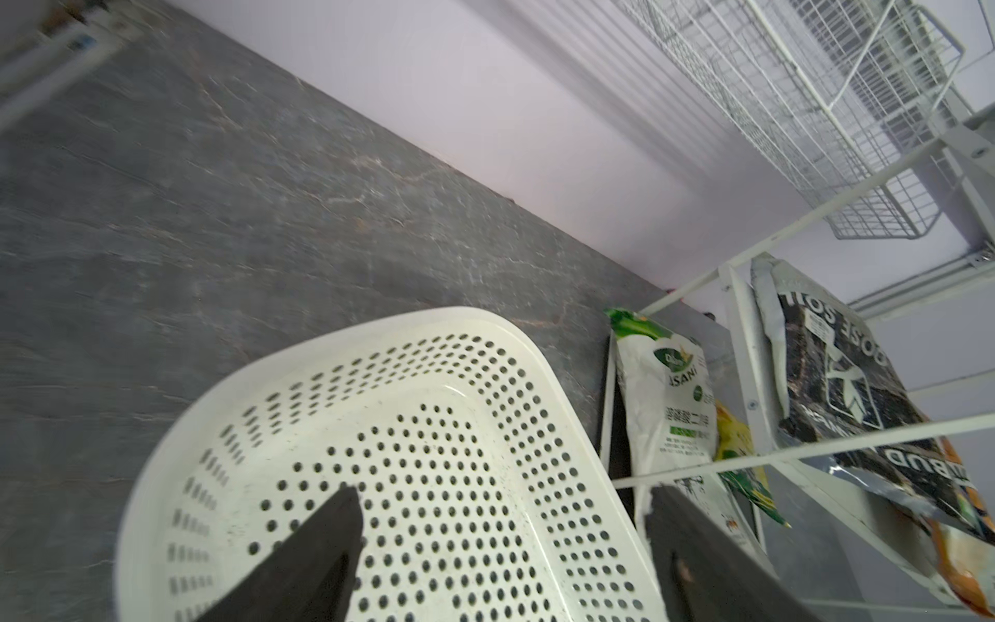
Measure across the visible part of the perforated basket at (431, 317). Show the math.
Physical span ~ 25.3 cm
Edges: (146, 464), (600, 464)
Span in the image = 600 - 146 = 454 px
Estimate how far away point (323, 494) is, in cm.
23.1
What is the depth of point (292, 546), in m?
0.07
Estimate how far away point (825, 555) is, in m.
0.56
